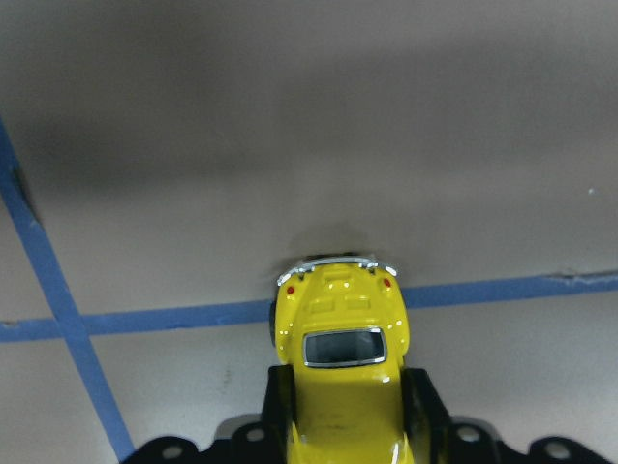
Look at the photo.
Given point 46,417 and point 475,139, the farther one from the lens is point 46,417.
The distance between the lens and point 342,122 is 14 cm.
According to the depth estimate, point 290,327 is 15 cm from the camera.
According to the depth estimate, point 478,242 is 16 cm from the camera.
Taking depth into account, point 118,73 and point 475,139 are 11 cm apart.
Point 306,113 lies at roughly 14 cm from the camera.
